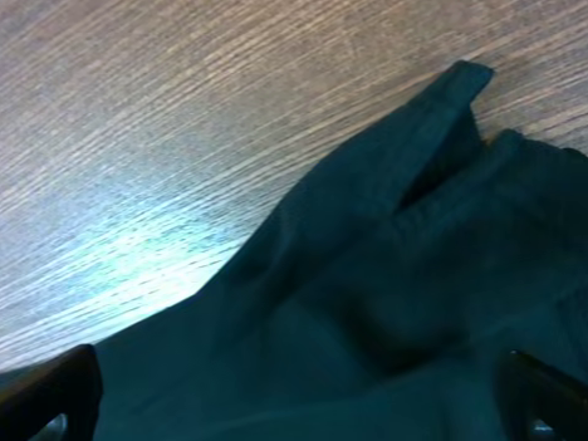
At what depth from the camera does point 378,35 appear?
13.4 cm

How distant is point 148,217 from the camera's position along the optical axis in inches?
6.88

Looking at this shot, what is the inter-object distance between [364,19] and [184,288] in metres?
0.124

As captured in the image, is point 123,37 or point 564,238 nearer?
point 564,238

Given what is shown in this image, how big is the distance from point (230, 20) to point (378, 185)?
8.4cm

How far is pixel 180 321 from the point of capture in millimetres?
173

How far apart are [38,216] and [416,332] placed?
0.180 meters

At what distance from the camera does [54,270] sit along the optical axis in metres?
0.198

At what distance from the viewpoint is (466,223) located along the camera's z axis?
5.08 inches

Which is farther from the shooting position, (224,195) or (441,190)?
(224,195)

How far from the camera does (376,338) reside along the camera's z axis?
144 mm

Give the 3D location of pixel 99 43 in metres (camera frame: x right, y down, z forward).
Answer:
(-0.083, -0.076, 0.176)

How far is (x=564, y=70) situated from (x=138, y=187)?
16.0cm

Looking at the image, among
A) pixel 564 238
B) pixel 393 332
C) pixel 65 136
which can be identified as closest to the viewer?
pixel 564 238

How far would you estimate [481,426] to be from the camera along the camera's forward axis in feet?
0.441

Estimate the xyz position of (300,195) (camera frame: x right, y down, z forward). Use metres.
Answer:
(0.003, -0.009, 0.147)

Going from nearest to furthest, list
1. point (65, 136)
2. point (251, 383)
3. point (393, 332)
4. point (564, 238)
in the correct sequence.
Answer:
point (564, 238) → point (393, 332) → point (251, 383) → point (65, 136)

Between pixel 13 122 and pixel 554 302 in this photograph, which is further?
pixel 13 122

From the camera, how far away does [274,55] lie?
148 millimetres

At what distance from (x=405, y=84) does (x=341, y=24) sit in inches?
1.22

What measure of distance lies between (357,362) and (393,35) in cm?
11.4

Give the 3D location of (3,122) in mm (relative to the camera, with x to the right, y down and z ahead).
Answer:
(-143, -48, 202)

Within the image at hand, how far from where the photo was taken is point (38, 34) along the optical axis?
0.188 meters
